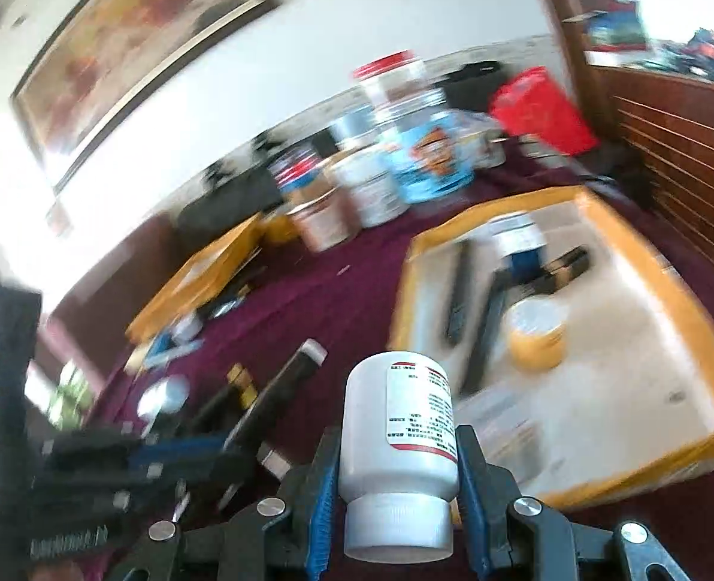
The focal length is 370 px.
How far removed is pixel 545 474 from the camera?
0.524 feet

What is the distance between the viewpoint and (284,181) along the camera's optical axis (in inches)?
20.12

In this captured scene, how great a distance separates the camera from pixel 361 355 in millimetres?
317

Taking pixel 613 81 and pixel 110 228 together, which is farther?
pixel 110 228

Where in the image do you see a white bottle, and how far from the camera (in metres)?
(398, 448), 0.087 metres

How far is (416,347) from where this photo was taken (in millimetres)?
282

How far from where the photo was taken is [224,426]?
31.7cm

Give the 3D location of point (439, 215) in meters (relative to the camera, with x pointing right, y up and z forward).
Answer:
(0.110, 0.103, 0.485)

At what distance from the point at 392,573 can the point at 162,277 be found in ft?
6.15

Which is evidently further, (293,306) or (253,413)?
(293,306)

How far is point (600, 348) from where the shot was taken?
0.680 ft

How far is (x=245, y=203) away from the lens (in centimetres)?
164.7

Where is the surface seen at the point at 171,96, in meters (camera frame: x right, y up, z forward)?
(-0.994, 1.053, 1.580)

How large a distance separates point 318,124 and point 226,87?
0.52 m

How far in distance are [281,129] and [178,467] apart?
182.2 centimetres

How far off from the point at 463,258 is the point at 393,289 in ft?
0.26

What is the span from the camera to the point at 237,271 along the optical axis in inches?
25.80

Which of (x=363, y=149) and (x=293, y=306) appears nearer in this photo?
(x=293, y=306)
